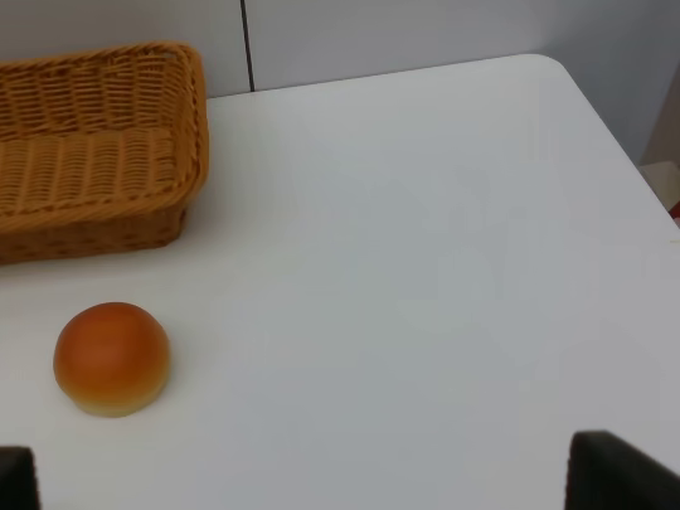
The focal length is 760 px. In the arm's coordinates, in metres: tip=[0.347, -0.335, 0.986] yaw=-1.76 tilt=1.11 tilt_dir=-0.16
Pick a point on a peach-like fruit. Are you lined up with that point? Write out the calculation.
Peach-like fruit: at (113, 358)
Where the gripper would land if lowered vertically: below the picture
Error right in the picture ≈ -0.105 m
Error up in the picture ≈ 0.192 m
Picture right, in the arm's axes = (cos(yaw), sin(yaw)) = (cos(-1.76), sin(-1.76)) = (-0.188, -0.982)
Picture up, in the arm's axes = (-sin(yaw), cos(yaw)) = (0.982, -0.188)
Move = error right × picture right + error up × picture up = -0.105 × (-0.188, -0.982) + 0.192 × (0.982, -0.188) = (0.208, 0.067) m
Goal = tip + move = (0.347, -0.335) + (0.208, 0.067) = (0.555, -0.268) m
Length of the move = √(0.208² + 0.067²) = 0.219 m
Lined up (within 0.02 m)? 0.219 ≥ 0.02, so no
